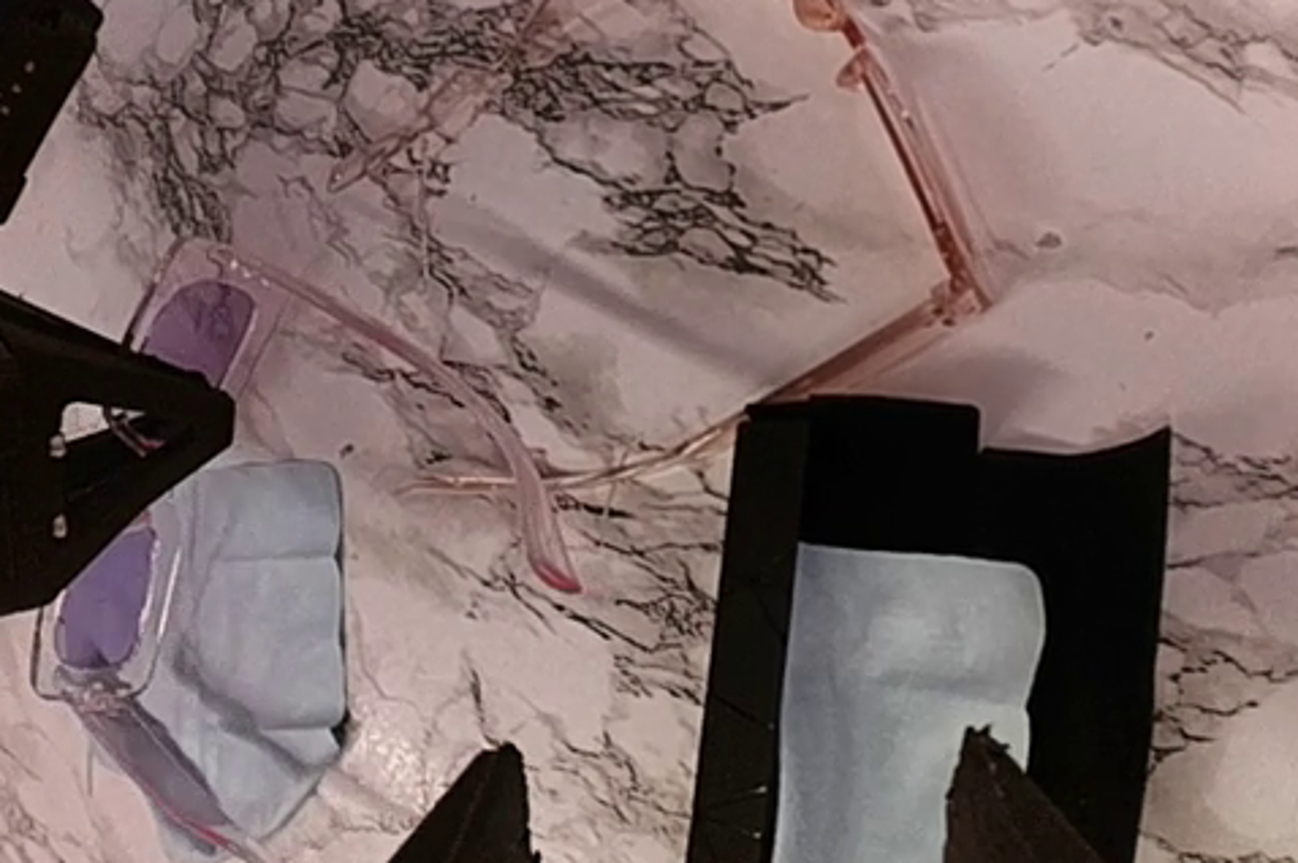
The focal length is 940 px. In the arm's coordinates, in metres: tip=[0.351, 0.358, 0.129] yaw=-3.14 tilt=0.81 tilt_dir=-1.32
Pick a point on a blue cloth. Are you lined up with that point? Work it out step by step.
Blue cloth: pixel (245, 693)
Going straight down, the gripper lands at: (858, 708)
Error right in the picture ~ -0.180 m
Error up in the picture ~ -0.008 m
Picture right, in the arm's axes = (cos(yaw), sin(yaw)) = (cos(-3.14), sin(-3.14)) = (-1.000, -0.002)
Picture up, in the arm's axes = (-sin(yaw), cos(yaw)) = (0.002, -1.000)
Move = error right * picture right + error up * picture up = -0.180 * (-1.000, -0.002) + (-0.008) * (0.002, -1.000) = (0.180, 0.008) m
New position = tip + move = (0.351, 0.358) + (0.180, 0.008) = (0.531, 0.366) m
Length of the move = sqrt(0.180**2 + 0.008**2) = 0.180 m
Lined up (within 0.02 m)? 0.180 >= 0.02, so no
